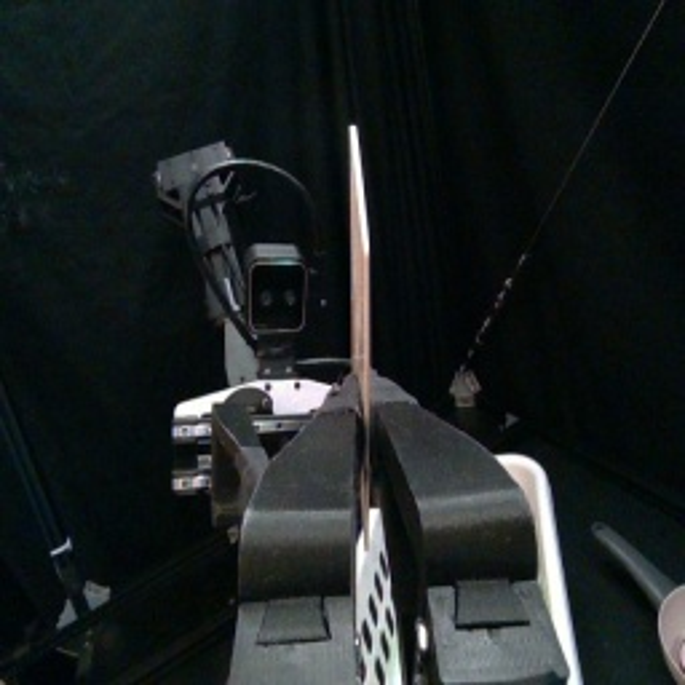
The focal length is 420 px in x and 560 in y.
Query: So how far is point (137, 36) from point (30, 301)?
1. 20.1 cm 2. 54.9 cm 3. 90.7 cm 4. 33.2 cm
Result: 4.
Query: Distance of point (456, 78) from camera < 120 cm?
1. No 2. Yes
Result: 2.
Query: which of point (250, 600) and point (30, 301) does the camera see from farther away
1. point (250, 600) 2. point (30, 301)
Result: 2.
